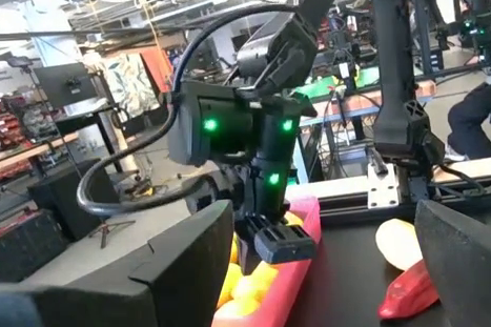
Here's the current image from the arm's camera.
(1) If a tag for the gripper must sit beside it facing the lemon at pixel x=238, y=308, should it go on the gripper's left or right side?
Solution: left
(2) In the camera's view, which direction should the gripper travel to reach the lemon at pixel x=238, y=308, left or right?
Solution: left
